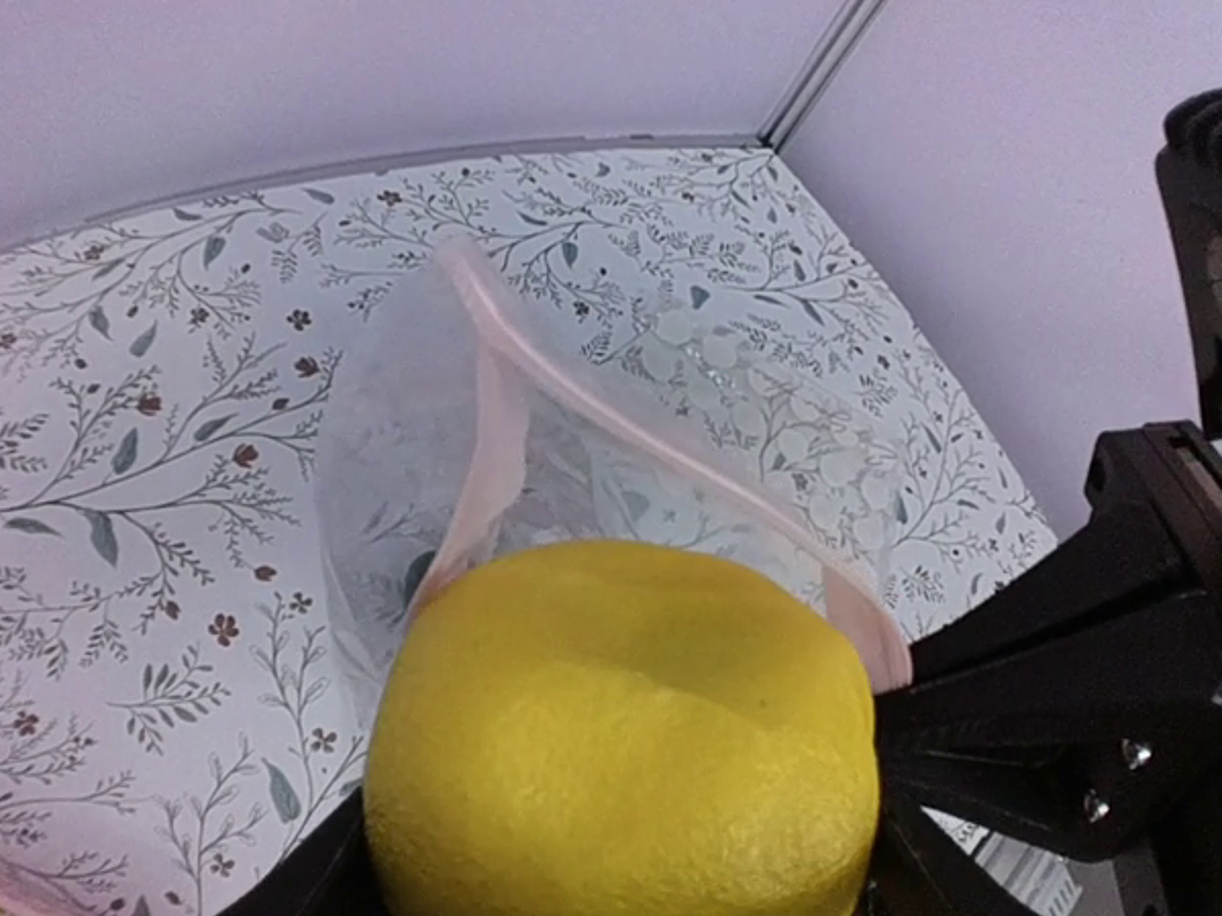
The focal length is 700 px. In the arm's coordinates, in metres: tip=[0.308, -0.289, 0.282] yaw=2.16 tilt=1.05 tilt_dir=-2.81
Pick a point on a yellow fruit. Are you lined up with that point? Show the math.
Yellow fruit: at (623, 753)
Going straight down, the gripper lands at: (625, 810)
Offset right in the picture ≈ -0.015 m
Offset up in the picture ≈ 0.005 m
Picture right, in the arm's axes = (cos(yaw), sin(yaw)) = (cos(2.16), sin(2.16)) = (-0.556, 0.831)
Picture up, in the arm's axes = (-sin(yaw), cos(yaw)) = (-0.831, -0.556)
Move = offset right × picture right + offset up × picture up = -0.015 × (-0.556, 0.831) + 0.005 × (-0.831, -0.556) = (0.004, -0.015) m
New position = tip + move = (0.308, -0.289) + (0.004, -0.015) = (0.312, -0.304) m
Distance to move = √(0.004² + (-0.015)²) = 0.016 m
Lined up (within 0.02 m)? 0.016 < 0.02, so yes
